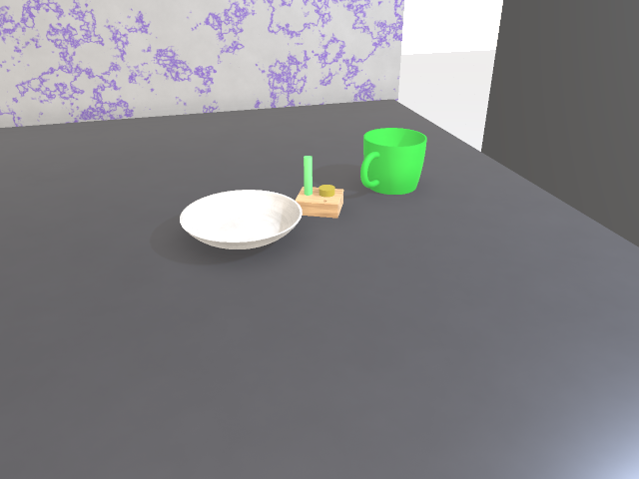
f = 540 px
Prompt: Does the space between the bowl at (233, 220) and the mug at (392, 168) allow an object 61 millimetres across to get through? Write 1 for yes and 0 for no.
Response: 1

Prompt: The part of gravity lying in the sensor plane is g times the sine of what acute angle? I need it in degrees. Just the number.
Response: 62

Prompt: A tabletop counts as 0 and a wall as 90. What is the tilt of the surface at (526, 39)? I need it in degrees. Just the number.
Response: 90

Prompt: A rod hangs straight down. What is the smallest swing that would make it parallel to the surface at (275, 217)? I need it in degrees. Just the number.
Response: 60

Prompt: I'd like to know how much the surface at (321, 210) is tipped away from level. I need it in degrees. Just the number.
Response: 90

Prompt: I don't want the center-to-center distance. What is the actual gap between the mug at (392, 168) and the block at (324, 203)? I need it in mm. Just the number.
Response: 28

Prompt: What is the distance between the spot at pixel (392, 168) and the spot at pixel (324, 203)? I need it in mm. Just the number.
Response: 122

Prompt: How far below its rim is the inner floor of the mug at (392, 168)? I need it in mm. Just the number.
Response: 74

